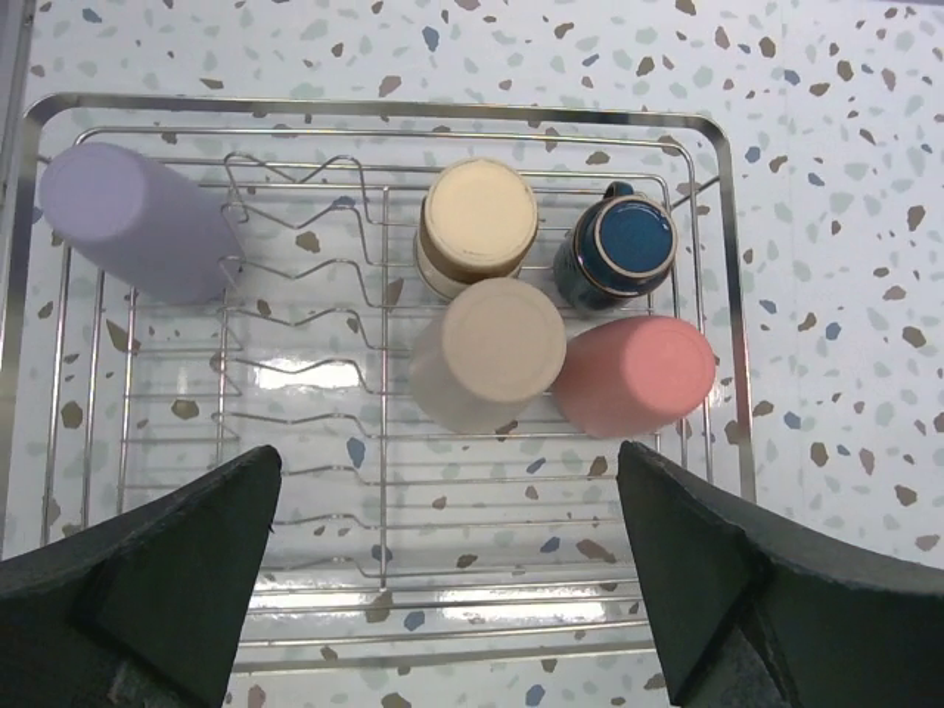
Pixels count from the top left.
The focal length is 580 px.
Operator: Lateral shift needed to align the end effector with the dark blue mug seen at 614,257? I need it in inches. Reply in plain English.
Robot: The lateral shift required before the jaws line up with the dark blue mug seen at 614,257 is 3.4 in right.
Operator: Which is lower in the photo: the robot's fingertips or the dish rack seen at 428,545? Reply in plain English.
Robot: In the photo, the dish rack seen at 428,545 appears lower than the robot's fingertips.
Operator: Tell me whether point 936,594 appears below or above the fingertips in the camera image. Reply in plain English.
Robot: Point 936,594 appears below the fingertips in the camera image.
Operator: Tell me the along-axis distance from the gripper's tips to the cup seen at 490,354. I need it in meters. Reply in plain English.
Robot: The remaining forward travel before the fingers are even with the cup seen at 490,354 is 0.099 m.
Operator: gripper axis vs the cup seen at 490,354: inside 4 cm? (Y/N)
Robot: N
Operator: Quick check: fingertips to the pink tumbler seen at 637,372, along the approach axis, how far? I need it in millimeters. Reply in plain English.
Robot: Looking down the gripper's axis, the fingertips are behind the pink tumbler seen at 637,372 by 113 mm.
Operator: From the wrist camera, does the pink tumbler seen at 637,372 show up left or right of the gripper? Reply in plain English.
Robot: Measured against the claw, the pink tumbler seen at 637,372 lies right.
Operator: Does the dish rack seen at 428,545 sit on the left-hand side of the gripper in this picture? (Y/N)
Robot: Y
